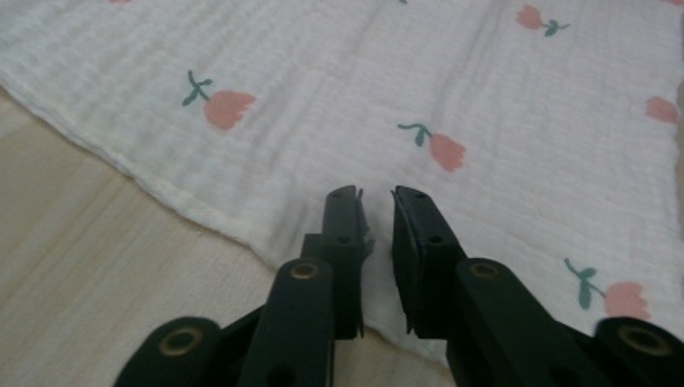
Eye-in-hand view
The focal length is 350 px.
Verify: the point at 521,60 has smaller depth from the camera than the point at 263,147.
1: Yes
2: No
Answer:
2
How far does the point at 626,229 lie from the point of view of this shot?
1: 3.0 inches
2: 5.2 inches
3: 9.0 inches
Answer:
2
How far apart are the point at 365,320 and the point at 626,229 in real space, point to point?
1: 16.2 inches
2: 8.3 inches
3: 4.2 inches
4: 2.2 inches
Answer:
3
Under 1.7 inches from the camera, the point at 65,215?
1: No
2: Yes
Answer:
1
